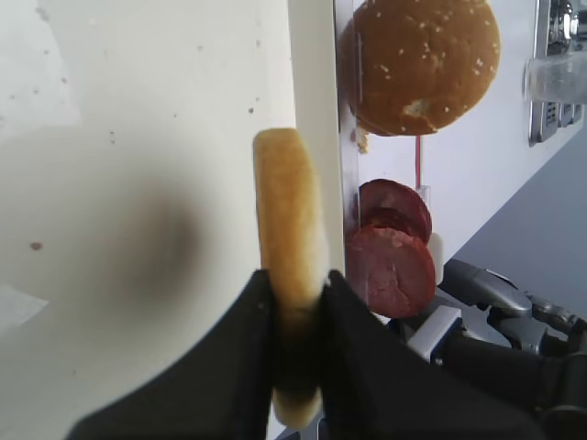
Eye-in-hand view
Prompt: Work out how far point (202,236) is from the camera's viewpoint. Use cm. Round it. Write numbers in words.
Response: Twenty-one centimetres.

Prompt: Work out how far the off-white tray at (111,137) is from the camera's viewpoint. Use cm. Round it. Write numbers in words.
Response: Seventeen centimetres.

Prompt: Work out how far point (545,311) is from the camera's viewpoint. Use cm. Round it. Write numbers in words.
Response: One hundred twenty-four centimetres.

Prompt: Work out how far point (420,170) is from the camera's viewpoint. Use cm. Round it. Write numbers in words.
Response: Forty-three centimetres.

Prompt: Work out how far point (356,316) is from the camera's viewpoint. Use cm. Round it. Write numbers in words.
Response: Nine centimetres.

Prompt: Work out how far point (431,386) is from the camera's viewpoint. Use cm. Round it. Write numbers in words.
Response: Six centimetres.

Prompt: Which is closer: point (517,228), point (419,276)?
Response: Point (419,276).

Prompt: How far would I have to move to get from the off-white tray at (111,137) to point (420,170) in a straight line, in cm? Round it. Write numbers in words.
Response: Thirty-two centimetres.

